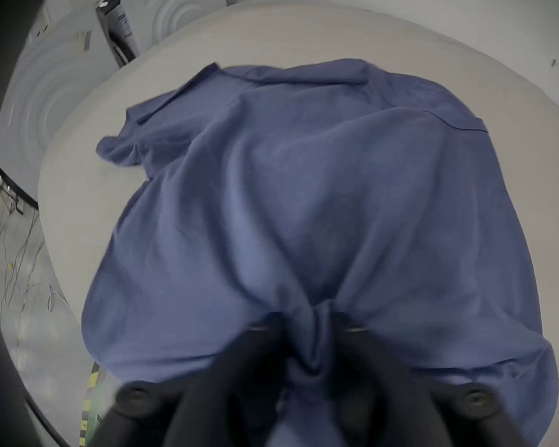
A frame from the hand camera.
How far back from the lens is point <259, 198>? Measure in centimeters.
Somewhere near 16.7 centimeters.
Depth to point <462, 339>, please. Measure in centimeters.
Close to 10.6 centimeters.
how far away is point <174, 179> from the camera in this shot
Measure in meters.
Close to 0.176 meters.
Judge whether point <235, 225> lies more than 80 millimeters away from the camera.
yes
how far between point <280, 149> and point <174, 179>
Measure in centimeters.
Around 9.8 centimeters.
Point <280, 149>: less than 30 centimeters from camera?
yes
